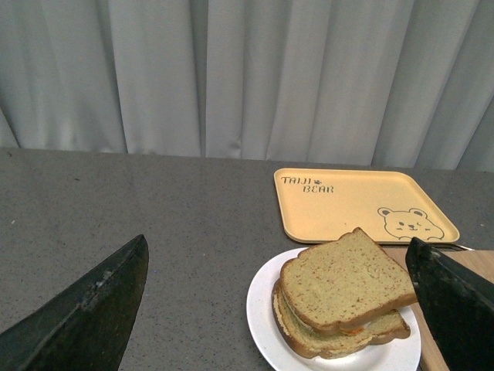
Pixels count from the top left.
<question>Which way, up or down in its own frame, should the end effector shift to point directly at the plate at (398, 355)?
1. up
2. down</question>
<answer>2</answer>
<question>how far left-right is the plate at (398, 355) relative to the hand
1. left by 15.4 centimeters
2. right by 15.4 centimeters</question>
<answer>2</answer>
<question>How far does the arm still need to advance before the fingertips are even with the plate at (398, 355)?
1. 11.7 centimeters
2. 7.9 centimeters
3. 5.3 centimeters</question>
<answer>1</answer>
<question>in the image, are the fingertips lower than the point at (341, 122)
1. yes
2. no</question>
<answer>1</answer>
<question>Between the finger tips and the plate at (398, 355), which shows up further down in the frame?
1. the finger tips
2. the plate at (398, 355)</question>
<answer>2</answer>
